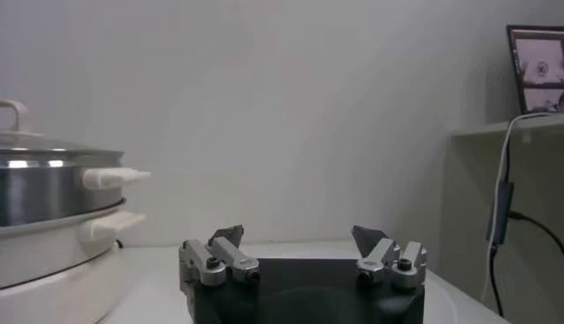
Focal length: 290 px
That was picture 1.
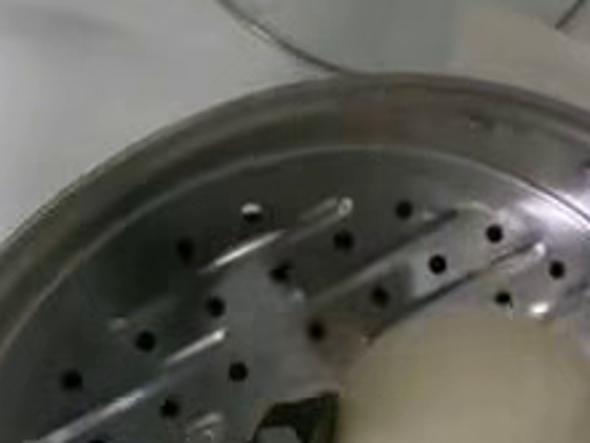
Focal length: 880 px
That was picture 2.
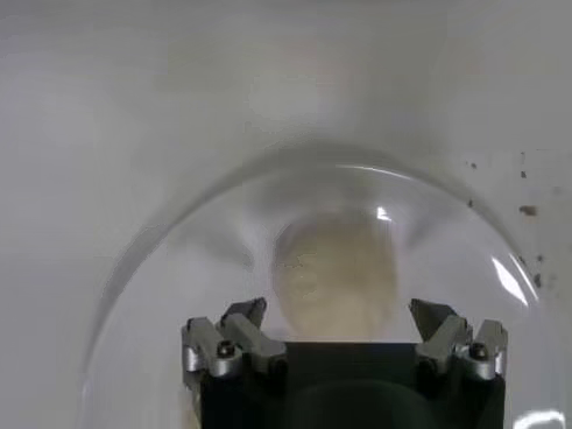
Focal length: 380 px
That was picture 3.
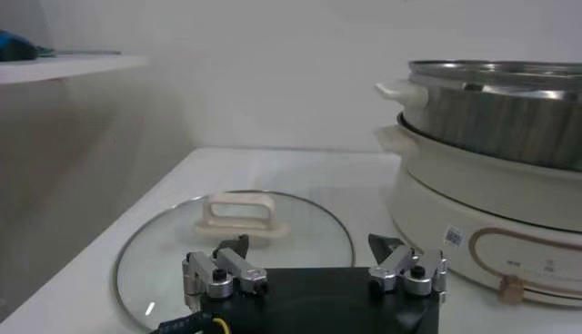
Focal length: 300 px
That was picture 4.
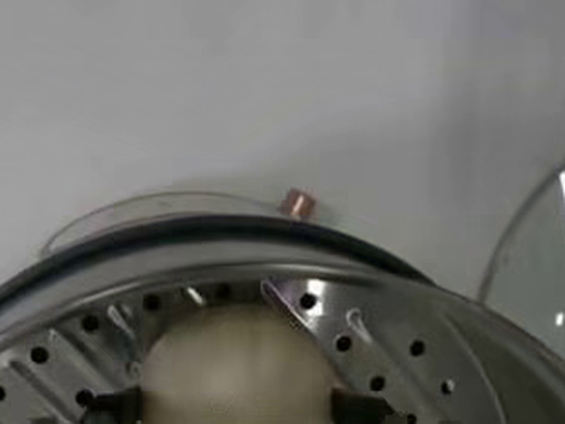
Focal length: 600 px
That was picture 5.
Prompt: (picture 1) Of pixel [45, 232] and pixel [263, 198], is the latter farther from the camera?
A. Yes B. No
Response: A

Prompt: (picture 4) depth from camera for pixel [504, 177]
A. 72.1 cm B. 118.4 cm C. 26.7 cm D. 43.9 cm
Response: C

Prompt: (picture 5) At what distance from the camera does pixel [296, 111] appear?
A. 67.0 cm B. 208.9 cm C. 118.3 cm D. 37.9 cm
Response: D

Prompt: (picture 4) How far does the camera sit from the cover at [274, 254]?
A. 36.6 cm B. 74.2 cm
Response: A

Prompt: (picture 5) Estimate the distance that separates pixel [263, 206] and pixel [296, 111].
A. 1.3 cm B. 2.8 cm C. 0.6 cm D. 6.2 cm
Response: D

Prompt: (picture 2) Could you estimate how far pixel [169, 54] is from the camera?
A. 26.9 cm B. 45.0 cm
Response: B

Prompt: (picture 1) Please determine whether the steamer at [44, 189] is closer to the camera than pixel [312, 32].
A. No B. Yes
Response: B

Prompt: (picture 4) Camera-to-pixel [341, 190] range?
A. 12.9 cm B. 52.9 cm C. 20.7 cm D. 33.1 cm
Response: B

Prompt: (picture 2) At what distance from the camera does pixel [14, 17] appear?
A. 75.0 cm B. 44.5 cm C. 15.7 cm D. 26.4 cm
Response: B

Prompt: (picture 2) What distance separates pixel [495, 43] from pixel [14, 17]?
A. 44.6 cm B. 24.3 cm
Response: B

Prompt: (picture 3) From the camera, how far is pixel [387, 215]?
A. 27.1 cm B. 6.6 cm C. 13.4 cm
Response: A

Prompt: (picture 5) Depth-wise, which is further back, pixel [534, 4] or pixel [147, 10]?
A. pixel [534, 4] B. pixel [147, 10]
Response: A

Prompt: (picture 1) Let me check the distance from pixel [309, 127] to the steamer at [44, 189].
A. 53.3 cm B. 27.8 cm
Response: A

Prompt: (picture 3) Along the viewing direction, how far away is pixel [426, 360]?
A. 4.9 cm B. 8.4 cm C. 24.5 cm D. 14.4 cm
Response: D

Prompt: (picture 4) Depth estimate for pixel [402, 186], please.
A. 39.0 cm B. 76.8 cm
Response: A

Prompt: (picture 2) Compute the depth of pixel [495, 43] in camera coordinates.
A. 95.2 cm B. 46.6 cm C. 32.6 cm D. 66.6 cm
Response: B

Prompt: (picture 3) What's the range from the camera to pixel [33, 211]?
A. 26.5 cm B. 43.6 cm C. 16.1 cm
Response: A

